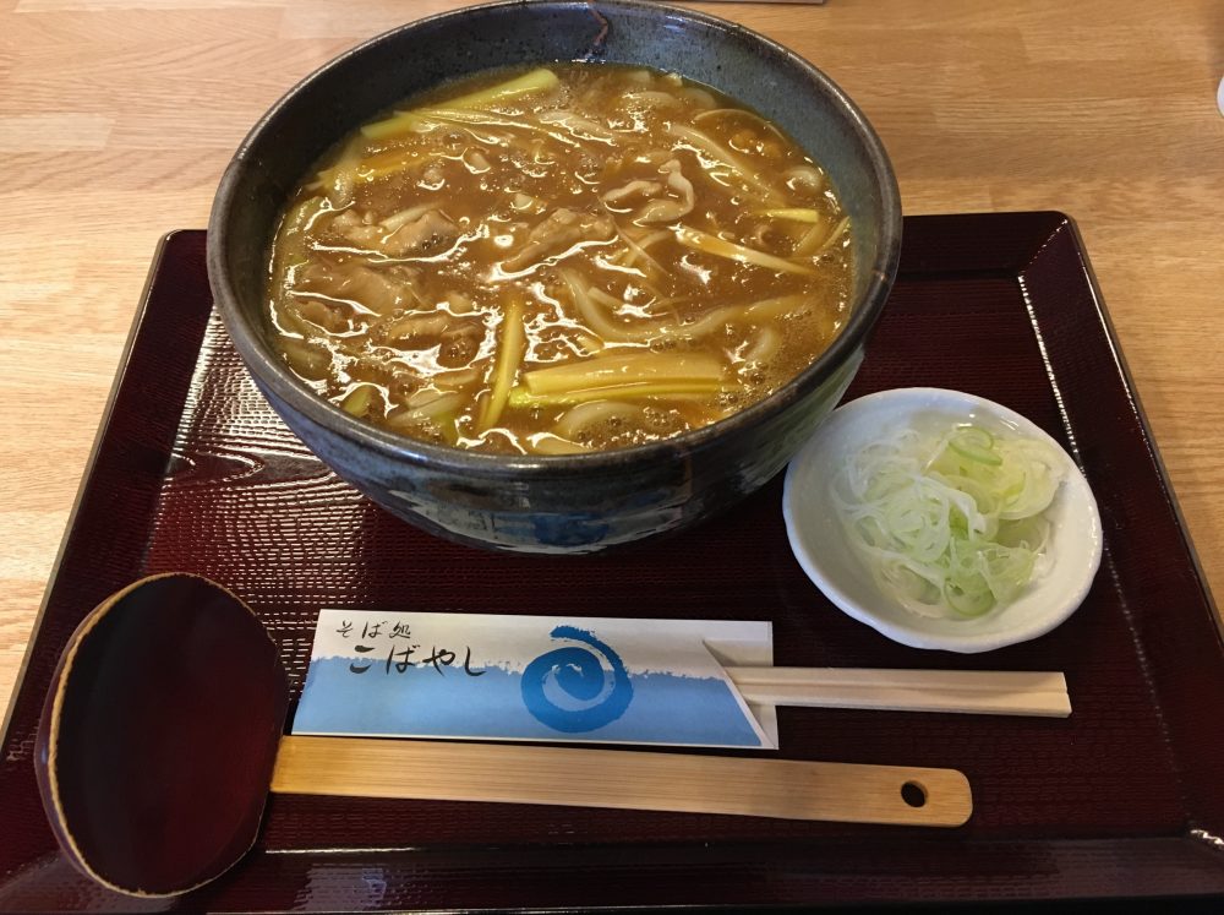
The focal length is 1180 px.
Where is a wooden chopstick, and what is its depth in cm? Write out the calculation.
Pixel: (907, 690)
Edges: (733, 682), (1069, 697)
Apparent span = √((1069 - 733)² + (697 - 682)²) = 336 px
True span ≈ 9.1 cm
Depth = focal length × true span / apparent span = 1180 × 9.1 / 336 = 32.0 cm
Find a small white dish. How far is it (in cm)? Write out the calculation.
Pixel: (858, 581)
Edges: (787, 468), (1086, 591)
Apparent span = √((1086 - 787)² + (591 - 468)²) = 323 px
True span ≈ 9.3 cm
Depth = focal length × true span / apparent span = 1180 × 9.3 / 323 = 34.0 cm
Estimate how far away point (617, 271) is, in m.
0.35
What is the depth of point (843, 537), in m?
0.35
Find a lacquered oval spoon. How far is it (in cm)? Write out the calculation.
Pixel: (222, 751)
Edges: (45, 729), (971, 802)
Apparent span = √((971 - 45)² + (802 - 729)²) = 929 px
True span ≈ 24.0 cm
Depth = focal length × true span / apparent span = 1180 × 24.0 / 929 = 30.5 cm
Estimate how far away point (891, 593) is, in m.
0.34
